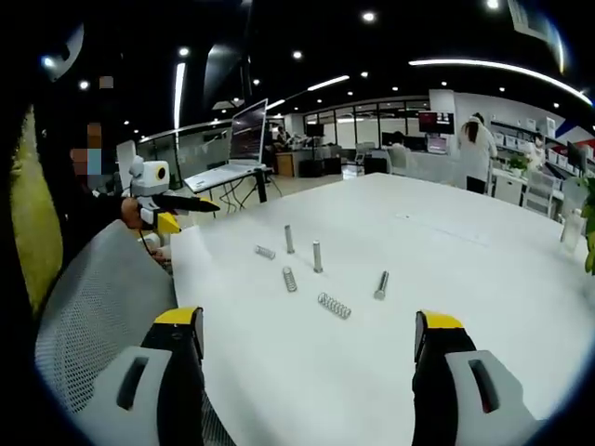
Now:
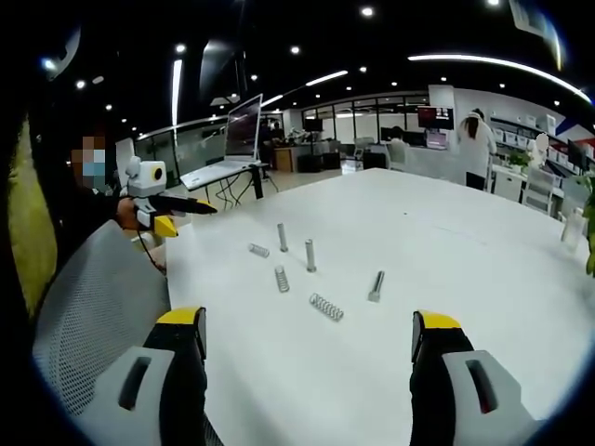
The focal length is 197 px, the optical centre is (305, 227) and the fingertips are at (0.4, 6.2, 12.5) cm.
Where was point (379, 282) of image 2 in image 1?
[384, 281]
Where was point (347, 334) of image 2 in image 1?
[353, 332]
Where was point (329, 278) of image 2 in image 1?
[336, 278]
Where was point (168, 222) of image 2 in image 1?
[171, 219]
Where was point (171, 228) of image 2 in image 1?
[174, 224]
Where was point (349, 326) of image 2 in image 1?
[355, 325]
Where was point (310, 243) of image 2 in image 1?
[318, 245]
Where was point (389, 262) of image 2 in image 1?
[392, 263]
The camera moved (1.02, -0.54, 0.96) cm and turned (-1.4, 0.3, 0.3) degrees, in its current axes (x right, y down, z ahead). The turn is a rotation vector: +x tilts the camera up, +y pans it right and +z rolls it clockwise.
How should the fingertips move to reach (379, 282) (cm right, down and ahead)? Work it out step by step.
Match in image 1: (384, 281)
Lens distortion: small
With the camera's turn undone = (384, 281) rotated by (1.4, -0.3, -0.3) degrees = (383, 275)
Shift in y = 275 - 282 = -7 px, too small to triangulate
Estimated depth: about 27.7 cm
Right of the camera: about 11.3 cm
Down from the camera: about 8.4 cm
Offset = (right, down, depth) - fingertips = (11.3, 8.4, 27.7) - (0.4, 6.2, 12.5) = (10.9, 2.2, 15.2) cm
Would the fingertips close on that exact spot? no
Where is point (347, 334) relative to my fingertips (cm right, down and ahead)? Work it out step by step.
Match in image 1: (353, 332)
Lens distortion: too large to triangulate
Estimated depth: about 21.0 cm
Right of the camera: about 5.1 cm
Down from the camera: about 12.9 cm
Offset = (right, down, depth) - fingertips = (5.1, 12.9, 21.0) - (0.4, 6.2, 12.5) = (4.7, 6.7, 8.5) cm
Would the fingertips close on that exact spot? no
